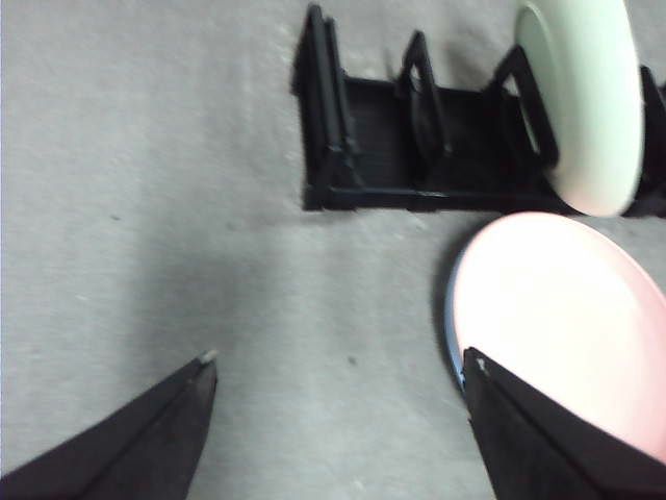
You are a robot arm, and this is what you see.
<question>How far forward, along the gripper's axis, is the pink plate seen at (554, 301) from the tips of the jaws?</question>
<answer>238 millimeters</answer>
<question>How far must the arm move sideways so the gripper is aligned with the pink plate seen at (554, 301)?</question>
<answer>right: 170 millimeters</answer>
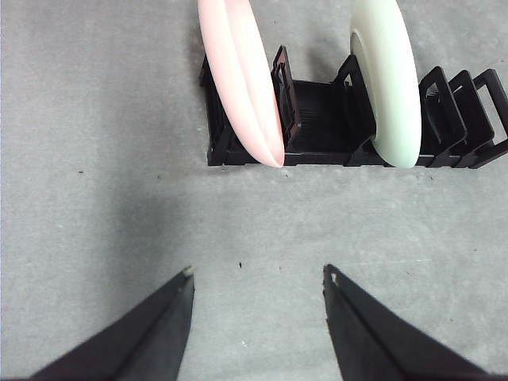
<question>How far forward, along the gripper's axis, is the pink plate seen at (232, 39) from the tips of the jaws?</question>
<answer>179 millimeters</answer>
<question>How far must the arm move sideways so the gripper is aligned with the pink plate seen at (232, 39)?</question>
<answer>left: 21 millimeters</answer>
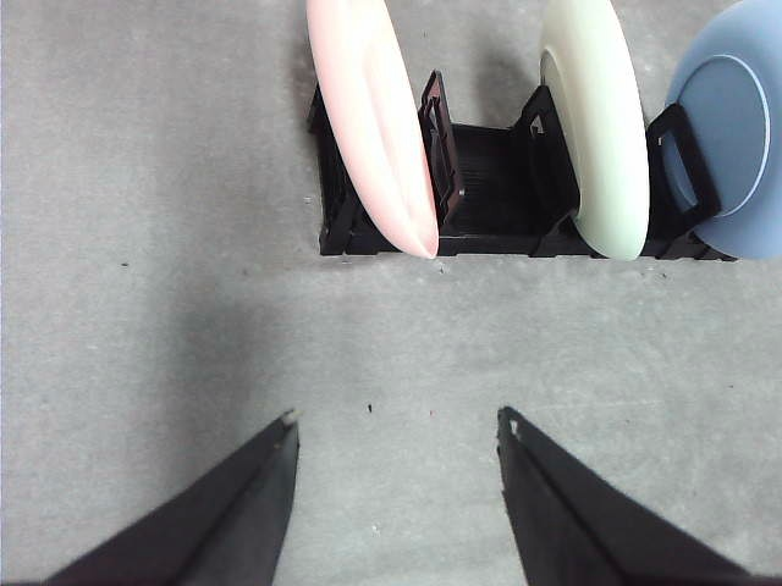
<question>How far forward, along the gripper's axis, is the pink plate seen at (359, 66) from the tips of the jaws?</question>
<answer>179 millimeters</answer>
<question>How far must the arm move sideways so the gripper is aligned with the pink plate seen at (359, 66)?</question>
<answer>left: 20 millimeters</answer>
